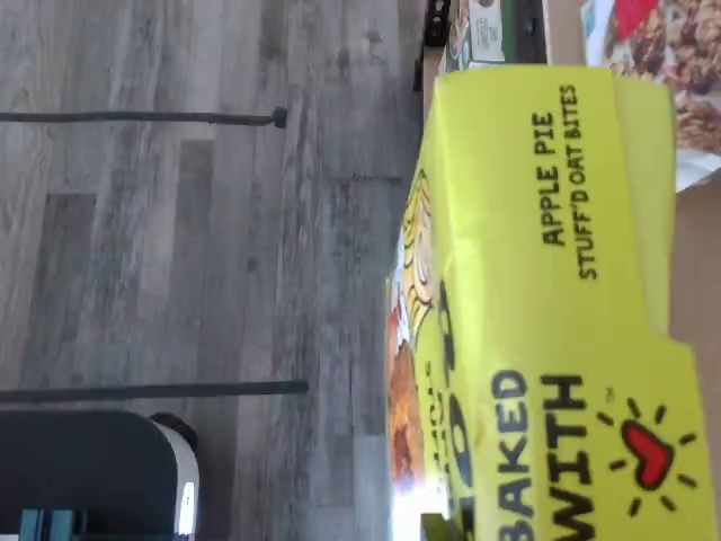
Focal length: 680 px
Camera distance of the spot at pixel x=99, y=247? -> The camera is 1085 mm from the spot at pixel x=99, y=247.
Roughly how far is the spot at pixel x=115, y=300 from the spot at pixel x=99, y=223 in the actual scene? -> It's about 136 mm.
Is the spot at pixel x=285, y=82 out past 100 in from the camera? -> nope
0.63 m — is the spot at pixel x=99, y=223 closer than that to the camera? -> nope
